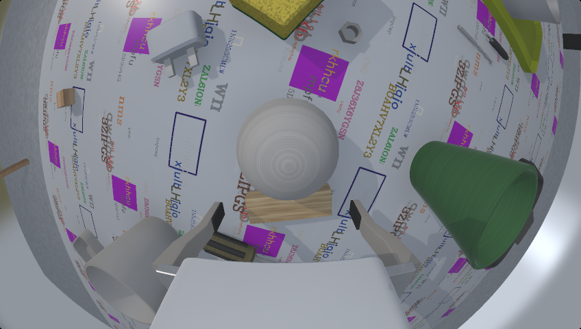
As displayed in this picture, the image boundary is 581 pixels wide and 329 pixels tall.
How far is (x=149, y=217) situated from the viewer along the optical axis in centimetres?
18.6

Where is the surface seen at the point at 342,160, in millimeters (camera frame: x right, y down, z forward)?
(45, -4, 174)

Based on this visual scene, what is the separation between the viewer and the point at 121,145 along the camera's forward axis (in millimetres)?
163

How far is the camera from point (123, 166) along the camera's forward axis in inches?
6.70

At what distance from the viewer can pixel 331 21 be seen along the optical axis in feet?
0.444

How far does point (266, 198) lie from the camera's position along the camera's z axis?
16.8 centimetres

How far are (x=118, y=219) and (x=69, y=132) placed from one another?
0.133 m

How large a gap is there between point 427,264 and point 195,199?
0.315m

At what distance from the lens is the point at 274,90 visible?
15.4cm

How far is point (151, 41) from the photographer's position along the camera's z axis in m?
0.114

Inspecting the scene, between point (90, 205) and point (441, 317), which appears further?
point (441, 317)

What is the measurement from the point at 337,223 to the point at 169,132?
0.590 feet

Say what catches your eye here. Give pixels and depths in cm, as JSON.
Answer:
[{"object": "screwdriver", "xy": [231, 249], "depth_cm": 17.9}, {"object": "block", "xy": [289, 209], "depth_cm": 17.2}, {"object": "nut", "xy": [354, 29], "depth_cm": 13.4}, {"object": "plug", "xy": [177, 40], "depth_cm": 11.6}, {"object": "cup", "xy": [475, 197], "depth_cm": 8.9}, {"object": "ball", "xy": [287, 149], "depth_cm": 10.2}]

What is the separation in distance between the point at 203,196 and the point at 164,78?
114 millimetres

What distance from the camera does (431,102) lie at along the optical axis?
15.8 cm

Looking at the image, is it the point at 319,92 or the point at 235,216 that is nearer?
the point at 319,92

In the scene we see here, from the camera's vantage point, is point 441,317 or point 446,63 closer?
point 446,63

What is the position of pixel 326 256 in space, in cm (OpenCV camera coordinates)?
(4.0, 10.1, 21.1)
